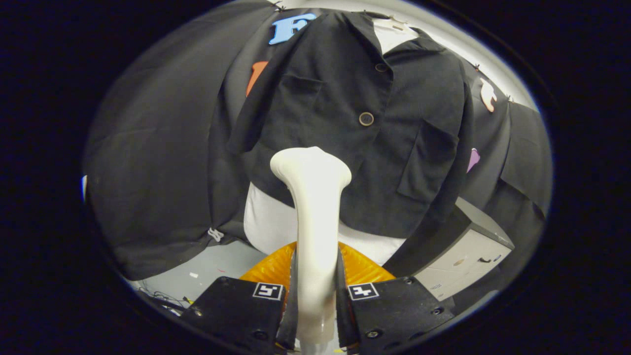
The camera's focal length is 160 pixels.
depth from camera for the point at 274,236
26.5 cm.
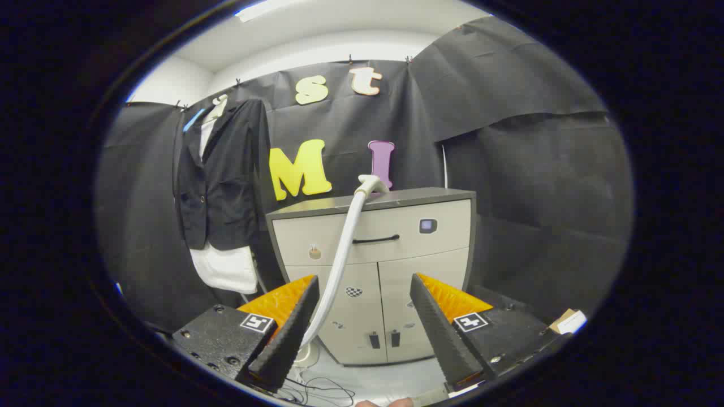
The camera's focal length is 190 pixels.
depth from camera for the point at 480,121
56.7 cm.
